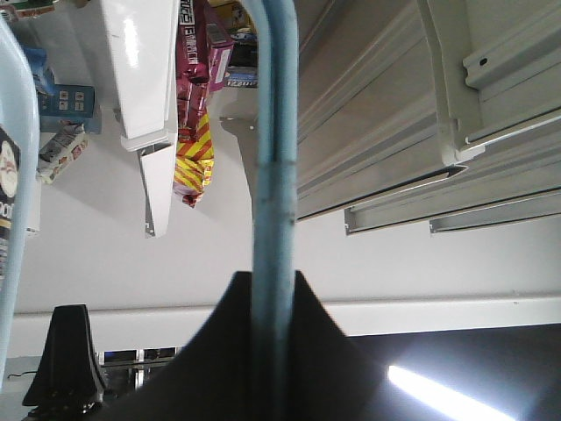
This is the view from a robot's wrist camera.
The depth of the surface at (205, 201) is 1.35 m.
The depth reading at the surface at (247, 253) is 1.38 m.
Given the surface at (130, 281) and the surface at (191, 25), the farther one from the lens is the surface at (130, 281).
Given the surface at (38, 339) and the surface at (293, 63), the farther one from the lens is the surface at (38, 339).
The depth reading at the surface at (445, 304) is 1.53 m.
